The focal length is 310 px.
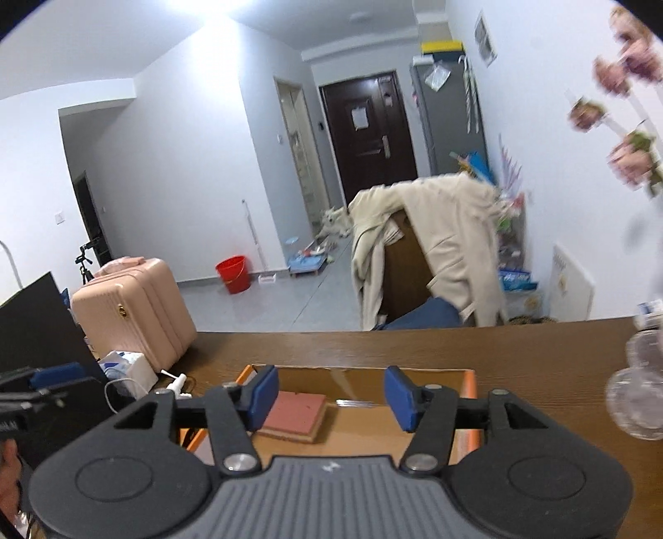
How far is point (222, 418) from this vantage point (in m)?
0.078

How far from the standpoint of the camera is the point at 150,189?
286.3 cm

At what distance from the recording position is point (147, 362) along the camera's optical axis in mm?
567

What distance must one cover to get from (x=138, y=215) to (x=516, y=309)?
3855 millimetres

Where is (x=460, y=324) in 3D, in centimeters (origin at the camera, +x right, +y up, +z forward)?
(38.8, -7.7, 88.5)

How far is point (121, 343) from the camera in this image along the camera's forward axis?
1.834 feet

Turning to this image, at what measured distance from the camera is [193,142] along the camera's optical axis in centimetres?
247.2

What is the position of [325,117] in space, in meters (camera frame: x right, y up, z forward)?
(-0.122, 2.723, 4.037)

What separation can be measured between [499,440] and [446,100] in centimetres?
289.0

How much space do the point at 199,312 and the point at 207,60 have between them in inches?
96.00

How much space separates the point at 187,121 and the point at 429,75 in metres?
2.279

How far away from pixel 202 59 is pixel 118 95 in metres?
1.080

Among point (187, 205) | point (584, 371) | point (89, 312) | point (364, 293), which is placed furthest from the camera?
point (187, 205)

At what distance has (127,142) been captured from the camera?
262.6 cm

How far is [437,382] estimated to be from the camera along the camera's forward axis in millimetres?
370

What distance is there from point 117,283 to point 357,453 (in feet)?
1.737

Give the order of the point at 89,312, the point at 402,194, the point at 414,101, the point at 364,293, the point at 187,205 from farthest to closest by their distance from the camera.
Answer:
the point at 414,101
the point at 187,205
the point at 364,293
the point at 402,194
the point at 89,312

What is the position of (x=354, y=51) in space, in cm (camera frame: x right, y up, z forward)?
(31.3, 358.2, 336.6)

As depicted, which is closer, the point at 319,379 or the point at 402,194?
the point at 319,379

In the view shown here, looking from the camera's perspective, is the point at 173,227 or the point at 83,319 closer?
the point at 83,319

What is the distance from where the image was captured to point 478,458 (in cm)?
5.4

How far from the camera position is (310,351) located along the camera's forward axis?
0.586 m

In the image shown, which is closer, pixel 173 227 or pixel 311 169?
pixel 173 227
